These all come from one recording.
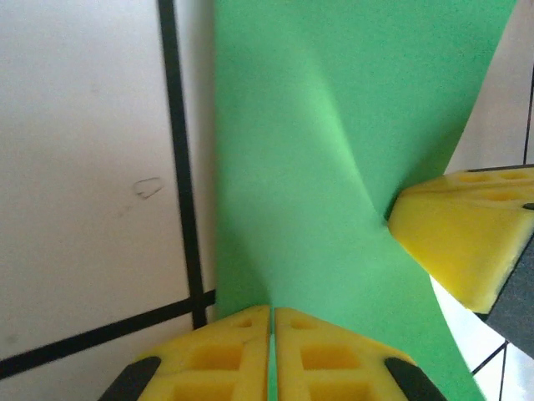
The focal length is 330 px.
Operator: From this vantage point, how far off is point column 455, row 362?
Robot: About 165 mm from the camera.
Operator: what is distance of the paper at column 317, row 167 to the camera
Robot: Close to 96 mm.
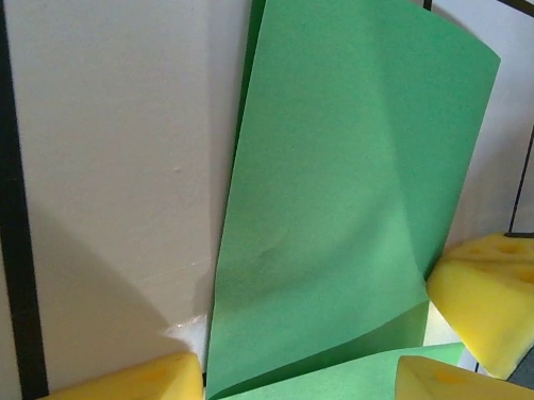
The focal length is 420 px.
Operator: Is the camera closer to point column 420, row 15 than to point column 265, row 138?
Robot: no
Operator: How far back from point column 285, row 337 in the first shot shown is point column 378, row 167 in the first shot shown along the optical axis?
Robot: About 41 mm further away.
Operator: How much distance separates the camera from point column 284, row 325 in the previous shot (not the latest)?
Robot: It's about 77 mm away.
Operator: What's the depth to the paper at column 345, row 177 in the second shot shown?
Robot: Estimated at 109 mm.
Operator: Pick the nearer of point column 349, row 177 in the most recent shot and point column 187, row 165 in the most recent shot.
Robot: Point column 187, row 165 in the most recent shot is nearer the lens.
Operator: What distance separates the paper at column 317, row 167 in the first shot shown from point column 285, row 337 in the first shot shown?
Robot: Around 47 mm.
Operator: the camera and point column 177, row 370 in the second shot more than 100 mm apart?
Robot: no
